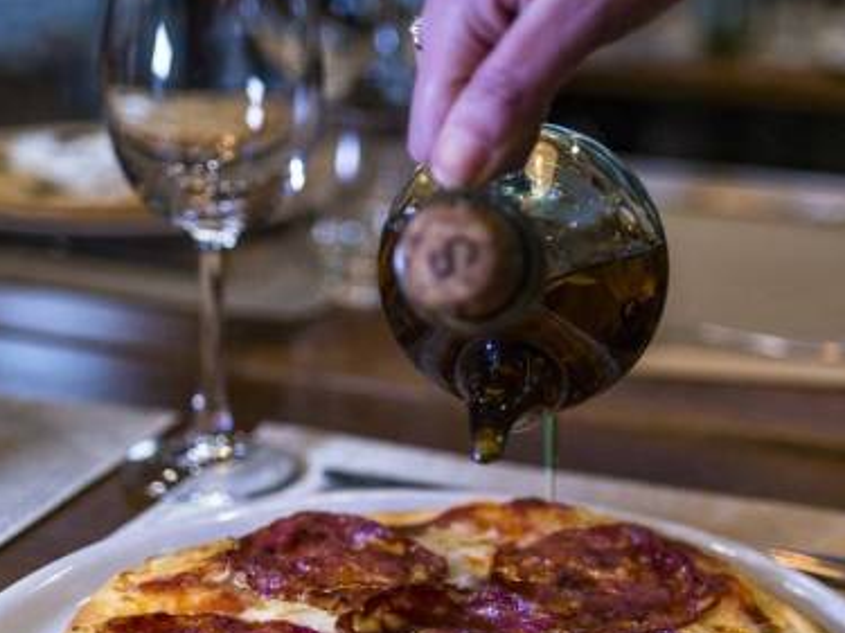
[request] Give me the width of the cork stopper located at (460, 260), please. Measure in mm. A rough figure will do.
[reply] approx. 33 mm
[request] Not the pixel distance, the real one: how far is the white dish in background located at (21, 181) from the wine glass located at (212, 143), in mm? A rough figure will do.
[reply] approx. 334 mm
